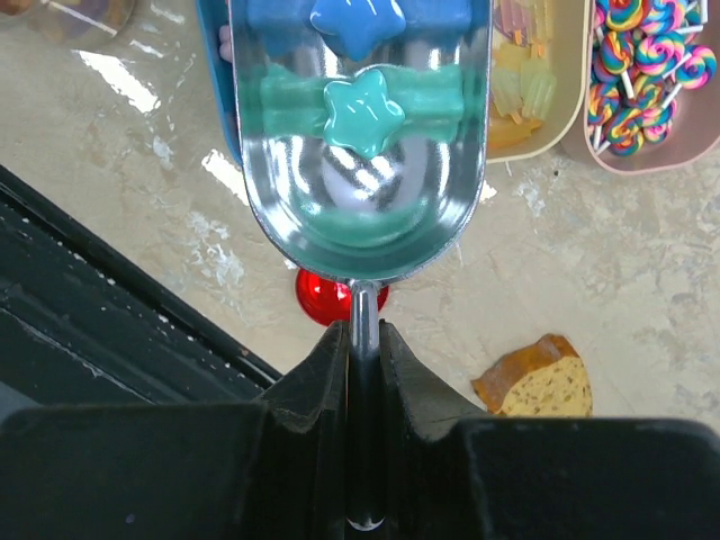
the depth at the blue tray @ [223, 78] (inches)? The blue tray @ [223, 78] sits about 9.3 inches away.
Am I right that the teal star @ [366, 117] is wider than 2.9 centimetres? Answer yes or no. no
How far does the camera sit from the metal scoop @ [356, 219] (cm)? It's 11.5 centimetres away.
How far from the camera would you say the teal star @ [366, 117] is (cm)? Around 10.9 centimetres.
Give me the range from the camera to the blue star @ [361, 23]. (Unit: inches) Roughly 4.2 inches from the viewpoint.
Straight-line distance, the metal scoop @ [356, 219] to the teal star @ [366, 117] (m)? About 0.025 metres.
